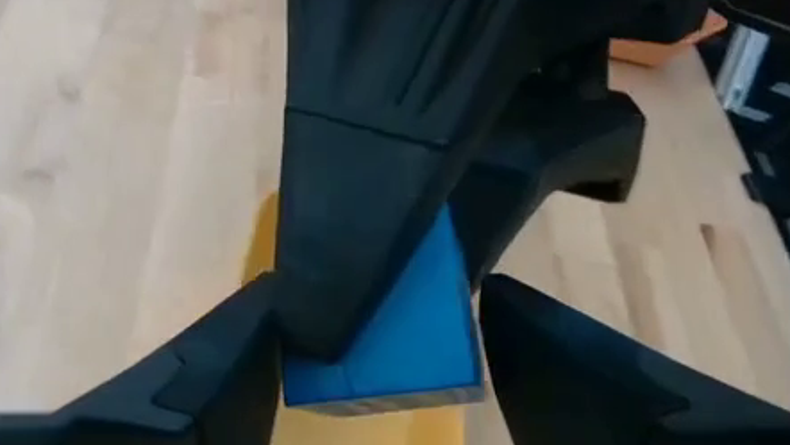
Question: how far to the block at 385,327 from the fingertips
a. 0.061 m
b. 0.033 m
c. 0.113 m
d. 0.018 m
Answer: d

